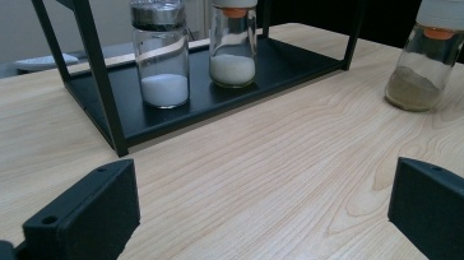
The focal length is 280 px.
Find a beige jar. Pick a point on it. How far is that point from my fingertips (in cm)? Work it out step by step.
Where the fingertips would meet: pixel (258, 171), depth: about 11.4 cm
Beige jar: pixel (428, 63), depth: about 34.8 cm
Forward = object depth - fingertip depth = 34.8 - 11.4 = 23.4 cm
Right of the fingertips: about 23.7 cm
Down from the fingertips: about -12.2 cm
Straight-line distance = sqrt(forward^2 + right^2 + down^2) = sqrt(23.4^2 + 23.7^2 + (-12.2)^2) = 35.5 cm
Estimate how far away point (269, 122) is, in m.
0.36
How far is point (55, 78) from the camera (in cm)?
45.7
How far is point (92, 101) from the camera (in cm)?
36.7
